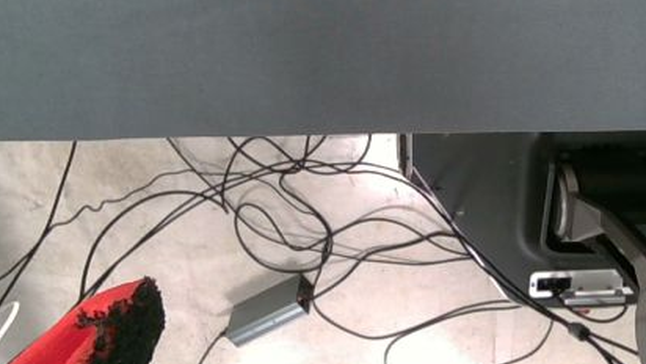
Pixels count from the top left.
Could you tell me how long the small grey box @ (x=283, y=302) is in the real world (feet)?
approximately 0.7ft
